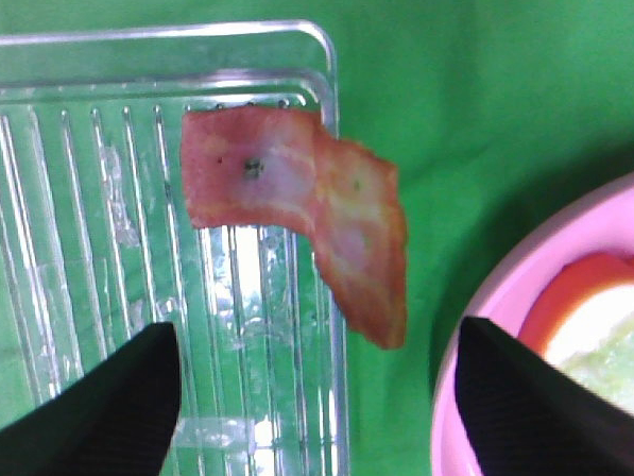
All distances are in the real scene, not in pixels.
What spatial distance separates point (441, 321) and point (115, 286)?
0.418 ft

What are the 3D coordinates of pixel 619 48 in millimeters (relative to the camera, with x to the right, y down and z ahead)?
(102, -64, 177)

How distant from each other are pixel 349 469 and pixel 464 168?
0.445 ft

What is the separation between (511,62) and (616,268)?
0.081 m

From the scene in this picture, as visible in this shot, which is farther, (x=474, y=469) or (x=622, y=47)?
(x=474, y=469)

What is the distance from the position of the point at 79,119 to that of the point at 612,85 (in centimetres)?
18.6

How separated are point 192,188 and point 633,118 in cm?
15.7

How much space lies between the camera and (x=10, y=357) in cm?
21.3

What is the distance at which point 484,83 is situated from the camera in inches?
7.09

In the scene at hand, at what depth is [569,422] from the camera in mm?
78

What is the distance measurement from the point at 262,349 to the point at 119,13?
13.3 centimetres

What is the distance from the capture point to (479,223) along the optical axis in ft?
0.641

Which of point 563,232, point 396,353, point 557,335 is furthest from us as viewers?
point 396,353

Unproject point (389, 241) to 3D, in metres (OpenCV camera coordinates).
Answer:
(0.015, 0.001, 0.106)

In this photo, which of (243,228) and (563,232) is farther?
(243,228)

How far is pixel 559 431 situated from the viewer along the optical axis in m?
0.078

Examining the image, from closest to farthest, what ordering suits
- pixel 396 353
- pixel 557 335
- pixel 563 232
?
pixel 563 232, pixel 557 335, pixel 396 353

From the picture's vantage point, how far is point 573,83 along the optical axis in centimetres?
18.0

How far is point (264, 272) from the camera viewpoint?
20.2 centimetres

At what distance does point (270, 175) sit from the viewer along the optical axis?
0.187 meters

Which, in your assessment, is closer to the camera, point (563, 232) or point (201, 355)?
point (563, 232)

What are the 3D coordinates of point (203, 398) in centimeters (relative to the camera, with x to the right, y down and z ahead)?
(-4.6, 6.6, 21.8)

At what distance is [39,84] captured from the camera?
18.0 centimetres
